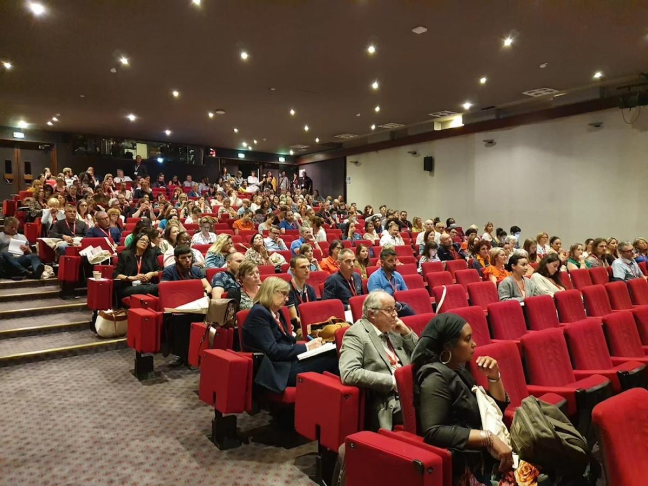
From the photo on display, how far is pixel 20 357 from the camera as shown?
393 cm

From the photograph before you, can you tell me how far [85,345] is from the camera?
14.0 ft

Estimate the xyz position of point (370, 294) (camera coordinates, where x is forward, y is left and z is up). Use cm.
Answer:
(241, -26, -28)

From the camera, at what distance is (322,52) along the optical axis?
714cm

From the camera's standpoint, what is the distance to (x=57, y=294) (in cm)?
559

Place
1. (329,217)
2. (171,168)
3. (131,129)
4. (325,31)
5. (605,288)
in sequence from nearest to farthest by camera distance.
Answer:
(605,288) < (325,31) < (329,217) < (131,129) < (171,168)

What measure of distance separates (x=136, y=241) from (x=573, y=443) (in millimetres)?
4453

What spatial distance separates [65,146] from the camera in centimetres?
1433

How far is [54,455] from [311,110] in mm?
9908

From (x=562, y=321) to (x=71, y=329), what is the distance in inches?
194

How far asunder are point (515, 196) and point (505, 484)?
10155 mm

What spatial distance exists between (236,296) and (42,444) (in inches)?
57.4

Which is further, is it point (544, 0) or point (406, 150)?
point (406, 150)

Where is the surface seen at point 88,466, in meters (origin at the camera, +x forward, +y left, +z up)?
(2.34, 1.26, -1.19)

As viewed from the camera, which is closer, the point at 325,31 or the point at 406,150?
the point at 325,31

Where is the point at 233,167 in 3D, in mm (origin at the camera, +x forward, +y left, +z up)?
(19344, 4003, 3322)

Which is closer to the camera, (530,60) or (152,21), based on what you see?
(152,21)

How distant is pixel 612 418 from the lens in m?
1.43

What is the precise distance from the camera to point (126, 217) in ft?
28.8

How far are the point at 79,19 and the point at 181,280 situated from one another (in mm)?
4333

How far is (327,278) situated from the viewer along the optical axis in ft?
14.9

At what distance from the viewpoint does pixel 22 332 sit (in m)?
4.46

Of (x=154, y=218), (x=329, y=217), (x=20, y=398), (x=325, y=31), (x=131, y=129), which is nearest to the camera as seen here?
(x=20, y=398)
